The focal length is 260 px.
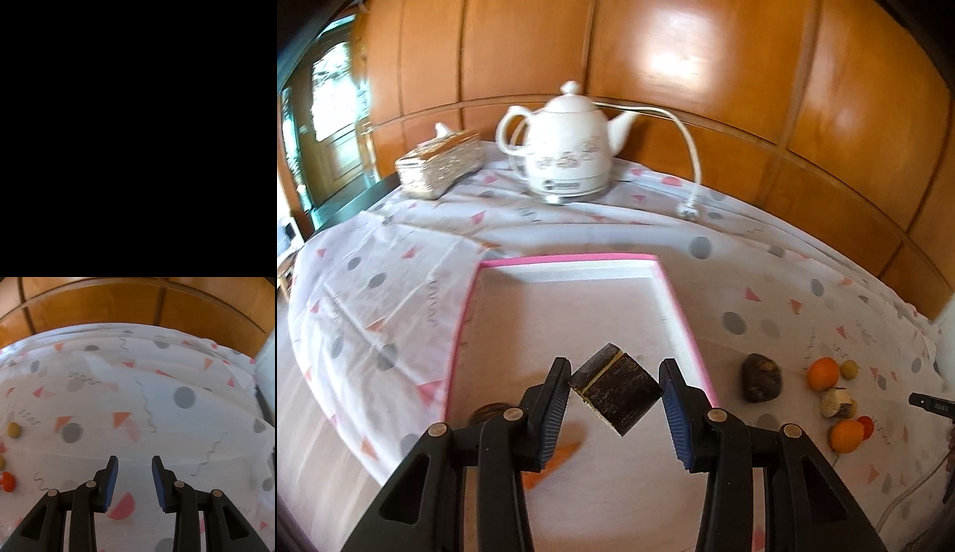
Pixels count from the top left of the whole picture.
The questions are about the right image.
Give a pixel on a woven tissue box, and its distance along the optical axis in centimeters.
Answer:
(440, 167), 37.2 centimeters

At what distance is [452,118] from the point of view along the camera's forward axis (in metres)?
0.49

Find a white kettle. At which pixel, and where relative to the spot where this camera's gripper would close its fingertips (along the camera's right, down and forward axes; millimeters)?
[569, 149], offset (-63, -245, 197)

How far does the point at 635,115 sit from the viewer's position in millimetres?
339

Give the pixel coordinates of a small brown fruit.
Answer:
[489,412]

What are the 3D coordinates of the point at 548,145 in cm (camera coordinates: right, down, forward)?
(-9.5, -21.8, 32.5)

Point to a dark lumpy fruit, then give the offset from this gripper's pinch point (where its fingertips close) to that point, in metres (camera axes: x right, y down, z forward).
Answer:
[761, 378], offset (0.127, 0.036, 0.059)

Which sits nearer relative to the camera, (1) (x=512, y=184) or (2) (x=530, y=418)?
(2) (x=530, y=418)

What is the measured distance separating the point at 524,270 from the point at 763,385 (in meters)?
0.25

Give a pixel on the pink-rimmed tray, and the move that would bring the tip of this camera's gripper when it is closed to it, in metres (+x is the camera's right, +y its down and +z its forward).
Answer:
[569,257], offset (-0.044, -0.073, 0.129)

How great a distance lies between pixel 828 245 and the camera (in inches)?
15.87

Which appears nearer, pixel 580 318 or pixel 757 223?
pixel 580 318

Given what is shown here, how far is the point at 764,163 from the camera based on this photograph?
0.37 meters

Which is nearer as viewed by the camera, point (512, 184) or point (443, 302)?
point (443, 302)

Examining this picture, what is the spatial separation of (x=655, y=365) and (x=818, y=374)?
0.588 feet

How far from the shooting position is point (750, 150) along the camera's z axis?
0.37 meters

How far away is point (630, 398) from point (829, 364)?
0.24 meters

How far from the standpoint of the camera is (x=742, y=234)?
38.9cm

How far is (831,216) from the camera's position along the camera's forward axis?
14.42 inches

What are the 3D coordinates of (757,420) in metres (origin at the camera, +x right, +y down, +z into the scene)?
(0.125, 0.109, 0.184)

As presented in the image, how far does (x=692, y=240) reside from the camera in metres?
0.32

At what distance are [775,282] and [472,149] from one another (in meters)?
0.61
